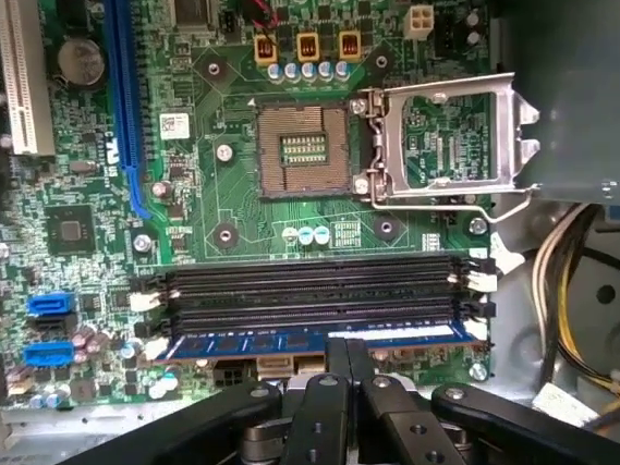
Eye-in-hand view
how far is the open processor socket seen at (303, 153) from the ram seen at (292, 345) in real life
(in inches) In the real scene, the ram seen at (292, 345) and the open processor socket seen at (303, 153) are separated by 3.4 inches, point to point.
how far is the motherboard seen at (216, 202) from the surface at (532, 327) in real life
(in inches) In the real scene, the surface at (532, 327) and the motherboard seen at (216, 202) are separated by 6.7 inches, point to point.
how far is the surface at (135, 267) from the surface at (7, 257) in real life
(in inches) In the real scene, the surface at (7, 257) and the surface at (135, 267) are separated by 2.4 inches, point to point.
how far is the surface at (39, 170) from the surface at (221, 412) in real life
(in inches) In the real scene, the surface at (221, 412) and the surface at (39, 170) are separated by 6.2 inches, point to point.
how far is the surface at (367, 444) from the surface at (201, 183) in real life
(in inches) In the real scene, the surface at (201, 183) and the surface at (367, 444) are separated by 5.3 inches, point to point.
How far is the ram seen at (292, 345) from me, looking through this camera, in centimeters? Measured from the camera, the ram seen at (292, 345) is 18.5 centimeters away.
